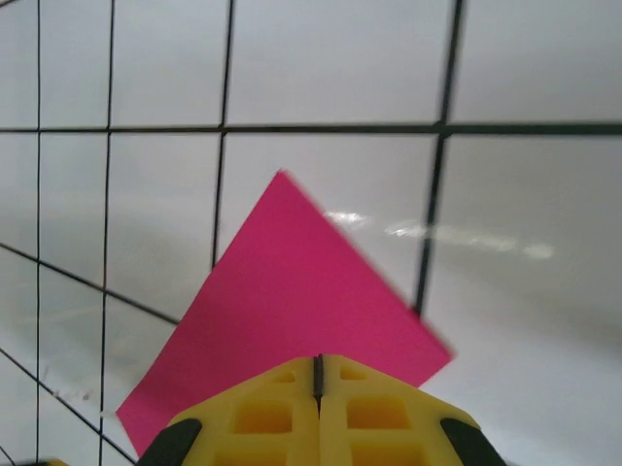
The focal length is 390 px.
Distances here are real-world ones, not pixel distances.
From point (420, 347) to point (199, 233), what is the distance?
0.115 m

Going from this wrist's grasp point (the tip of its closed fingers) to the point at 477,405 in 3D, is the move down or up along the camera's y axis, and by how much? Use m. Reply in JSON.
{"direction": "down", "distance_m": 0.018}

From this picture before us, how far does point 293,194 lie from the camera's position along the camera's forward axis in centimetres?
15.4

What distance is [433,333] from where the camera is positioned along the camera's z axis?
0.125 m

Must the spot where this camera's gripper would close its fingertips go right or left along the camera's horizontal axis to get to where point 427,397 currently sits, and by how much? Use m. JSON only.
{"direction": "right", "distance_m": 0.019}

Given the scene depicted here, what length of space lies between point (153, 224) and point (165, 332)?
5.9cm

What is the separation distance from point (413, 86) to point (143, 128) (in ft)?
0.498

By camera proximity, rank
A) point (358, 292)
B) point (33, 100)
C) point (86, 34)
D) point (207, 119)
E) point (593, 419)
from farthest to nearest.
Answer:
point (33, 100) > point (86, 34) > point (207, 119) > point (358, 292) > point (593, 419)

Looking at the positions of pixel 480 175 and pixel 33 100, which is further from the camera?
pixel 33 100

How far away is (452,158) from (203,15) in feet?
0.449

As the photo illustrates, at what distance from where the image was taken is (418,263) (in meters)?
0.127

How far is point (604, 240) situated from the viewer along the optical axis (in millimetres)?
98

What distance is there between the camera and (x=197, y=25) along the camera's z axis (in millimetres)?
181

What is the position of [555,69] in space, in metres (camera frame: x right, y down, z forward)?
(0.066, -0.045, 0.102)

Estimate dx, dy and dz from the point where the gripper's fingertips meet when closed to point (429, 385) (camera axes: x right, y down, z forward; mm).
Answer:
(37, 15, 34)

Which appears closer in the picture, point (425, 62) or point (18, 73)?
point (425, 62)

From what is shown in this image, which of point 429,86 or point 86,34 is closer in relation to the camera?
point 429,86

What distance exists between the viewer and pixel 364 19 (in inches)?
5.22

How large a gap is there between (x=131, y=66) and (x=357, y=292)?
0.180 m

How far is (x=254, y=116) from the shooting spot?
6.44 inches

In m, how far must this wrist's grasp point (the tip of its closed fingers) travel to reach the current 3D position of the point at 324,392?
0.022

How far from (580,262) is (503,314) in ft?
0.081

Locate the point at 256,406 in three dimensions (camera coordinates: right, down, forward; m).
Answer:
(-0.010, 0.031, 0.070)

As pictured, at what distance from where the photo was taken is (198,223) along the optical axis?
0.188 metres

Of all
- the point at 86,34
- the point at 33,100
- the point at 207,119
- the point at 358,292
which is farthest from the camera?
the point at 33,100

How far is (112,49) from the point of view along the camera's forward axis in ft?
0.733

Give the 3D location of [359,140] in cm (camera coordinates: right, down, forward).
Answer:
(1.7, -3.4, 13.6)
